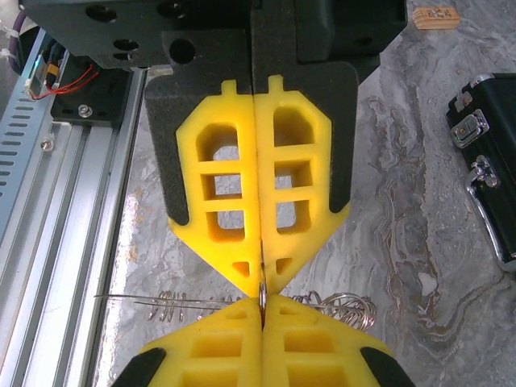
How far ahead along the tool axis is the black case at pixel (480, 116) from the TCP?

Around 257 millimeters

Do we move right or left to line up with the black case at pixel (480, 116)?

Right

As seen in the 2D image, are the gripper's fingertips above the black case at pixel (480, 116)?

No

